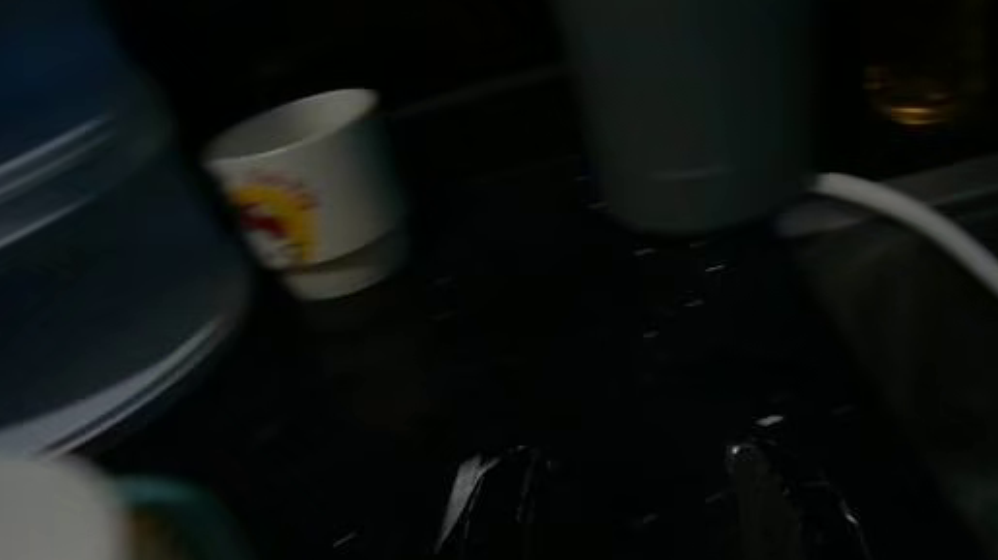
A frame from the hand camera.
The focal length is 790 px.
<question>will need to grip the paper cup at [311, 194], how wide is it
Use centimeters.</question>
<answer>7.5 cm.</answer>
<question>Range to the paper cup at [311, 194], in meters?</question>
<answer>0.362 m.</answer>
